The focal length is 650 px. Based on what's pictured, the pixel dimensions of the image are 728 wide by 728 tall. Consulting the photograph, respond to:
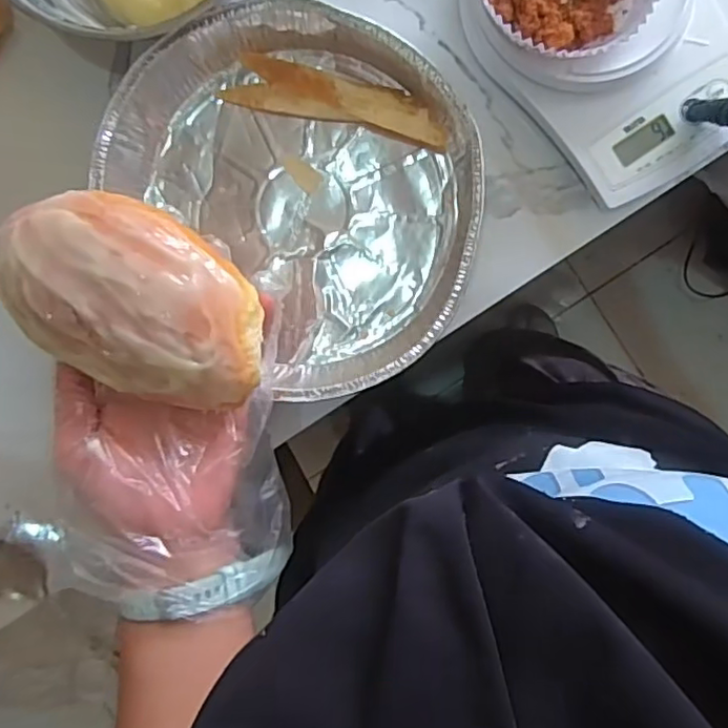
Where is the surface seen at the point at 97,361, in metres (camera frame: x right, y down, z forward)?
(-0.123, -0.003, 0.322)

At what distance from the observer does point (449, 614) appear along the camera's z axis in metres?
0.18

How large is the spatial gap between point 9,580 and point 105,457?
0.16 meters

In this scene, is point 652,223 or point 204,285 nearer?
point 204,285

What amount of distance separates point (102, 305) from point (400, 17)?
9.75 inches

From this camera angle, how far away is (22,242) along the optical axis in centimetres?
32.5

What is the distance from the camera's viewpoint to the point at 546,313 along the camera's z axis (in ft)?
3.92

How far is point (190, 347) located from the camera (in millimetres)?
315

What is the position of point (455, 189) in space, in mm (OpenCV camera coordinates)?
(58, -109, 389)

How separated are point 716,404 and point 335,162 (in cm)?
113.9

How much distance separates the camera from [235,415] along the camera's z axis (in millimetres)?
353

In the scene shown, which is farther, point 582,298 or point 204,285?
point 582,298

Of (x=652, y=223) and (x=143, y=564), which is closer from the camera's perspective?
(x=143, y=564)

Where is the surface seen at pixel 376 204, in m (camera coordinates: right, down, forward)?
(0.009, -0.102, 0.404)

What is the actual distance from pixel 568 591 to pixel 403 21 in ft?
1.16

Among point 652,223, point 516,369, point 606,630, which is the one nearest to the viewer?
point 606,630

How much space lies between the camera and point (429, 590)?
18.2 centimetres

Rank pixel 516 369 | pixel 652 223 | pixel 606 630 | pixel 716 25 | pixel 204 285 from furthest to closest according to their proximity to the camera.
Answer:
pixel 652 223 → pixel 516 369 → pixel 716 25 → pixel 204 285 → pixel 606 630

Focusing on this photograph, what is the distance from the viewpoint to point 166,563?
1.086 feet

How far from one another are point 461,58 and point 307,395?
0.23 metres

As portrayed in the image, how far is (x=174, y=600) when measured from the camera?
1.109 feet

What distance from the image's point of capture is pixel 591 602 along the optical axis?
0.521 ft

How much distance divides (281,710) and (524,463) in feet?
0.53
